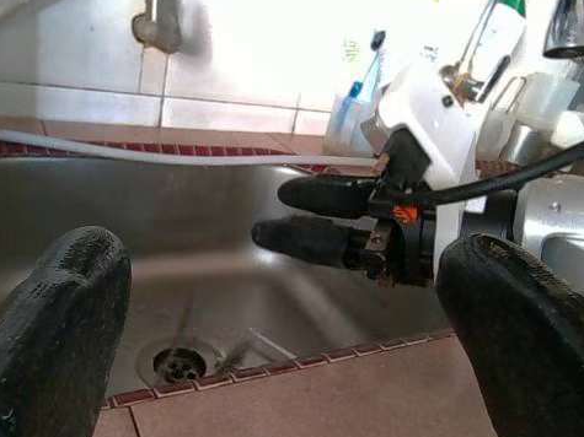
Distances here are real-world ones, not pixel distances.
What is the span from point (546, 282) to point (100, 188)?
476 mm

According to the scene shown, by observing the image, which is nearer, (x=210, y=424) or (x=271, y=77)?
(x=210, y=424)

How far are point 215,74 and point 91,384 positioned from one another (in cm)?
57.5

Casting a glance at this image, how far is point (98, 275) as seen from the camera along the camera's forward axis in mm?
79

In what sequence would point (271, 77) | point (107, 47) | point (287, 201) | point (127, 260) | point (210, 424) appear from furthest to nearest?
1. point (271, 77)
2. point (107, 47)
3. point (287, 201)
4. point (210, 424)
5. point (127, 260)

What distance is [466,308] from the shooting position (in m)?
0.093

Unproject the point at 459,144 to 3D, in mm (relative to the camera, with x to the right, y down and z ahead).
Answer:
(77, -34, 234)

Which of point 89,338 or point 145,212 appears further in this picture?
point 145,212

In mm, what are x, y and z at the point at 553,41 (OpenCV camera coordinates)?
(282, -192, 554)

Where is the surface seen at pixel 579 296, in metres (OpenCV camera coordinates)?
(0.043, 0.012, 0.076)

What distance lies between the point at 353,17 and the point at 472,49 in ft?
0.647

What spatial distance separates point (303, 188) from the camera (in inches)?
11.50

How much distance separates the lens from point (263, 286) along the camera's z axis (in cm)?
60.2

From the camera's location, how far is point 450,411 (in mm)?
260

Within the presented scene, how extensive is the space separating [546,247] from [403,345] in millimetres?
116

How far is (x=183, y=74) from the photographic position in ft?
1.924

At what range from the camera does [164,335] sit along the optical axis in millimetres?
496

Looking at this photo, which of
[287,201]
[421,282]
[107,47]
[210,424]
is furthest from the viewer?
[107,47]

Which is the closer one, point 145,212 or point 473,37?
point 145,212

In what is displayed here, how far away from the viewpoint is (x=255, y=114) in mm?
664

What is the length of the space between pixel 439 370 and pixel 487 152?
63.8 cm

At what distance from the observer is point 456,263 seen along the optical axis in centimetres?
9.9

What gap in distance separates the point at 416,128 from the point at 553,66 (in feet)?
2.514
